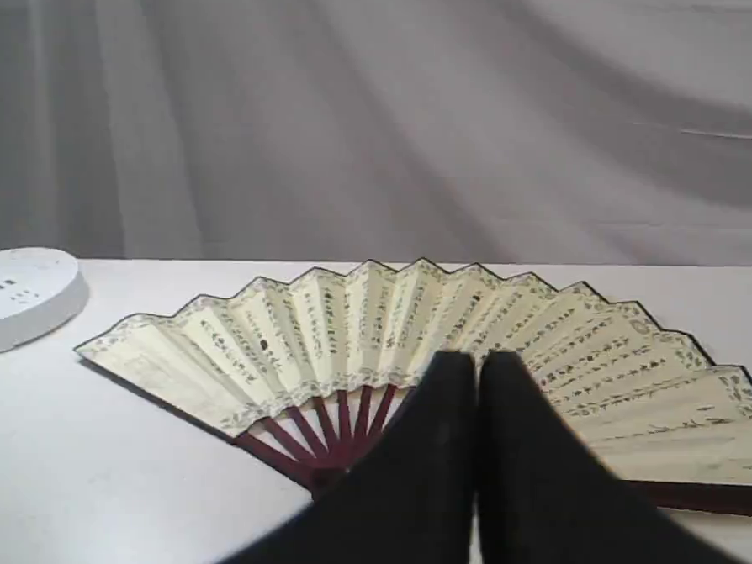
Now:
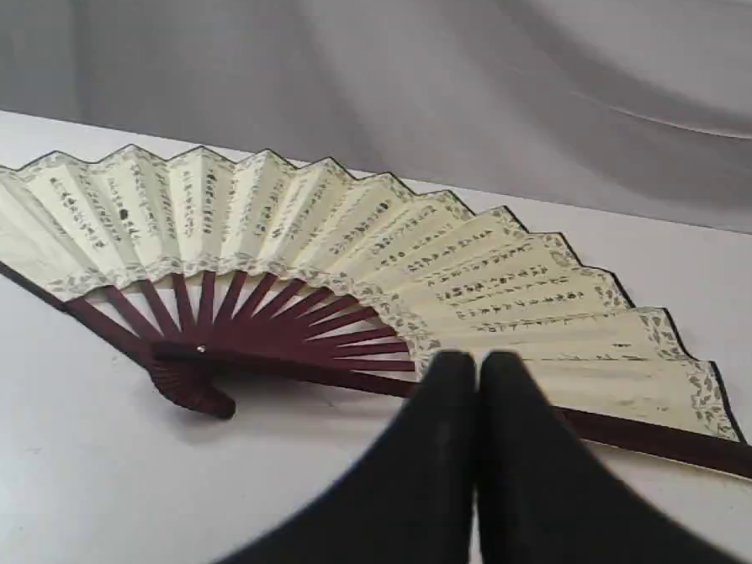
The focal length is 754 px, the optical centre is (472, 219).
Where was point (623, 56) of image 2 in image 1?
[681, 81]
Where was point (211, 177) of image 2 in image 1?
[328, 296]
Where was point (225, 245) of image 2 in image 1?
[349, 360]
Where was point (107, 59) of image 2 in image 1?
[212, 168]
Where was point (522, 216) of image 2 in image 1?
[600, 288]
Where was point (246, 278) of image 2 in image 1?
[372, 392]
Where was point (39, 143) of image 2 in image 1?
[184, 286]
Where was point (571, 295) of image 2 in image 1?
[654, 363]
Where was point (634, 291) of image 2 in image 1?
[713, 348]
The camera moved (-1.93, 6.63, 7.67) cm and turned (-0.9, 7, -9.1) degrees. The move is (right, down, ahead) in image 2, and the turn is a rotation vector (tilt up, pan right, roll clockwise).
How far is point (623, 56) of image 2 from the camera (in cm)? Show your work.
Same point in image 1: (681, 81)
Lens distortion: small
Without the rotation = (681, 81) rotated by (0.9, -7, 9.1) degrees = (605, 99)
Shift in y = 99 - 56 = 43 px
Pixels from centre = 99 - 219 = -120 px
Depth = (focal length * move down - pixels from centre * move ahead) / shift = (754 * 6.63 - (-120) * 7.67) / 43 = (4999.02 - (-920.4)) / 43 = 5919.42 / 43 = 137.7 cm
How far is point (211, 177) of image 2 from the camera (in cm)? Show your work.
Same point in image 1: (328, 296)
Lens distortion: small
Without the rotation = (328, 296) rotated by (0.9, -7, 9.1) degrees = (220, 254)
Shift in y = 254 - 177 = 77 px
Pixels from centre = 254 - 219 = 35 px
Depth = (focal length * move down - pixels from centre * move ahead) / shift = (754 * 6.63 - 35 * 7.67) / 77 = (4999.02 - 268.45) / 77 = 4730.57 / 77 = 61.4 cm
